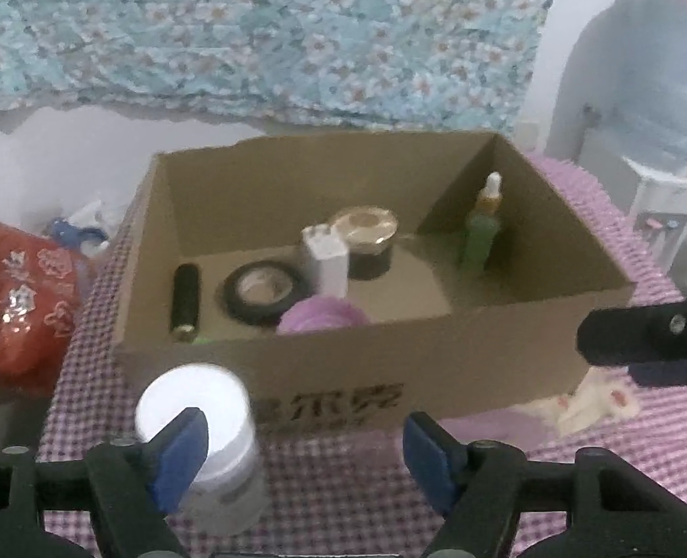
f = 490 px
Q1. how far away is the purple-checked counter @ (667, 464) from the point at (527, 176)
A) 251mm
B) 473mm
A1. A)

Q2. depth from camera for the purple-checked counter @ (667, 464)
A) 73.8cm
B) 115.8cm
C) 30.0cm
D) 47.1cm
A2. C)

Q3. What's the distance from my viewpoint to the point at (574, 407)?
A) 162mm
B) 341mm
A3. B)

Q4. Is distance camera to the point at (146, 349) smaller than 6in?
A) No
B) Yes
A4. A)

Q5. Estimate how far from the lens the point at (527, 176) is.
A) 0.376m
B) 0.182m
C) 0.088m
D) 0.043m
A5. A)

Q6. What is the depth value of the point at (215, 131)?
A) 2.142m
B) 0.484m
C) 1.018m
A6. C)

